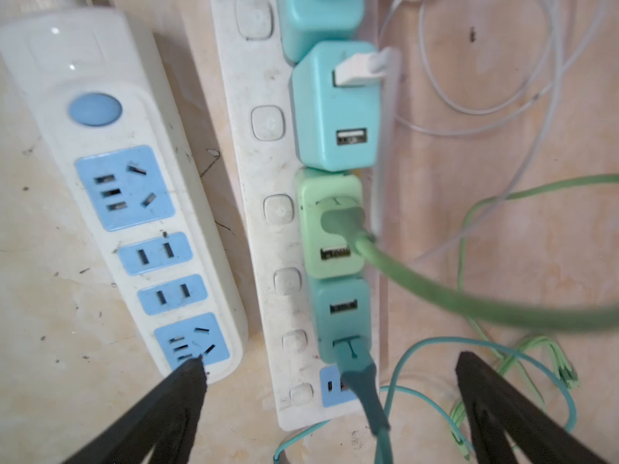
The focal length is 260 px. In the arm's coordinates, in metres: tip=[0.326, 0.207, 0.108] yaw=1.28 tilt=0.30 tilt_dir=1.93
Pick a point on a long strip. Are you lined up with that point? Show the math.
Long strip: pixel (258, 224)
Where the gripper would land: (315, 329)
Offset right in the image ~ -0.021 m
Offset up in the image ~ 0.032 m
Image right, in the arm's axes = (cos(yaw), sin(yaw)) = (cos(1.28), sin(1.28)) = (0.287, 0.958)
Image up, in the arm's axes = (-sin(yaw), cos(yaw)) = (-0.958, 0.287)
Move = offset right * image right + offset up * image up = -0.021 * (0.287, 0.958) + 0.032 * (-0.958, 0.287) = (-0.037, -0.011) m
Goal = tip + move = (0.326, 0.207) + (-0.037, -0.011) = (0.289, 0.196) m
Length of the move = sqrt((-0.037)**2 + (-0.011)**2) = 0.039 m
Lined up (within 0.02 m)? 0.039 >= 0.02, so no
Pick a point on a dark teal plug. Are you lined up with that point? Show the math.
Dark teal plug: pixel (342, 317)
Where the gripper would land: (315, 329)
Offset right in the image ~ 0.012 m
Offset up in the image ~ 0.004 m
Image right, in the arm's axes = (cos(yaw), sin(yaw)) = (cos(1.28), sin(1.28)) = (0.287, 0.958)
Image up, in the arm's axes = (-sin(yaw), cos(yaw)) = (-0.958, 0.287)
Move = offset right * image right + offset up * image up = 0.012 * (0.287, 0.958) + 0.004 * (-0.958, 0.287) = (0.000, 0.013) m
Goal = tip + move = (0.326, 0.207) + (0.000, 0.013) = (0.326, 0.220) m
Length of the move = sqrt(0.000**2 + 0.013**2) = 0.013 m
Lined up (within 0.02 m)? 0.013 < 0.02, so yes
